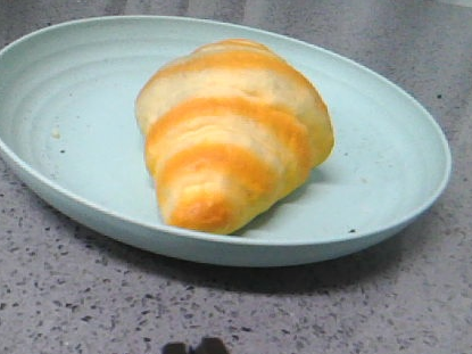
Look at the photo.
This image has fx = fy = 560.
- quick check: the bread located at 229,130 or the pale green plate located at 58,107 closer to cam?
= bread
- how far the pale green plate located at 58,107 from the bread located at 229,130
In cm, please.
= 10.0
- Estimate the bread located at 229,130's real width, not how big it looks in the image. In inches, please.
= 3.0
